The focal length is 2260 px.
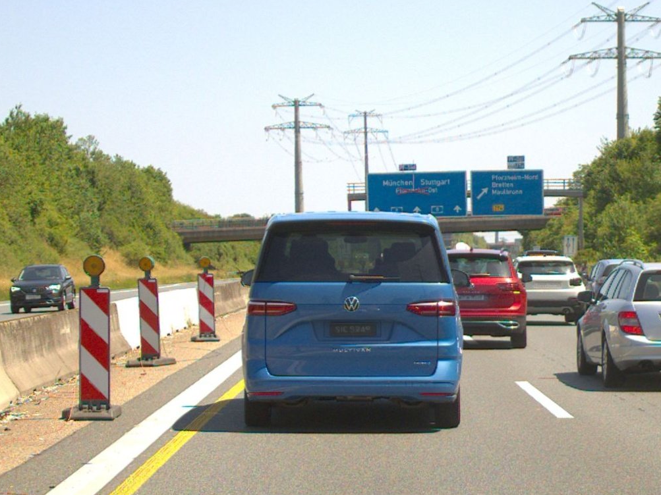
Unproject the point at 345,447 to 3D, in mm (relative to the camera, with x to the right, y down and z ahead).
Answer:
(122, 1610, 18298)

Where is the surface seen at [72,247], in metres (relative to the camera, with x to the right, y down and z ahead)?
(-2.32, 0.00, 20.39)

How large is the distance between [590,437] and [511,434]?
690 millimetres

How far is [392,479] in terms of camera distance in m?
15.2

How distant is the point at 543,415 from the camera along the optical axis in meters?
21.1

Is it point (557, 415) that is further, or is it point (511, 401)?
point (511, 401)

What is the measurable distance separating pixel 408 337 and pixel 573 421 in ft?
7.91

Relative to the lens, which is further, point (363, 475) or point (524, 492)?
point (363, 475)

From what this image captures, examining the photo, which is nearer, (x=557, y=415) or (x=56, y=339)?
(x=557, y=415)

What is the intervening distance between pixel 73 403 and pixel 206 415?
2383 millimetres

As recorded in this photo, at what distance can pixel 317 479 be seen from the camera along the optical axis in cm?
1515

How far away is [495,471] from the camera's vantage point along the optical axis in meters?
15.7

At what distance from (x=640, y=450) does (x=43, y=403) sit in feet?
25.2

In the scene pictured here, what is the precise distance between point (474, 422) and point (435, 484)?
447 centimetres

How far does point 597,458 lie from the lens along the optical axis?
54.8 feet

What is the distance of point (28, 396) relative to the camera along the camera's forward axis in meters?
22.6

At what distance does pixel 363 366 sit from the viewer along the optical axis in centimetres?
1876

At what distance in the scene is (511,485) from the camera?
15.1 m

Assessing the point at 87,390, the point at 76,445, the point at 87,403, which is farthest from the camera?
the point at 87,390

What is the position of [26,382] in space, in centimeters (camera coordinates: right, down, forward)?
(-312, 138, 2326)

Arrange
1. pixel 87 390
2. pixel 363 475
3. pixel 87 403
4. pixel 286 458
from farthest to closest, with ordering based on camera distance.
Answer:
pixel 87 390 → pixel 87 403 → pixel 286 458 → pixel 363 475

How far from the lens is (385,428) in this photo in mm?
19383

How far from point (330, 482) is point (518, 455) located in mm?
2499
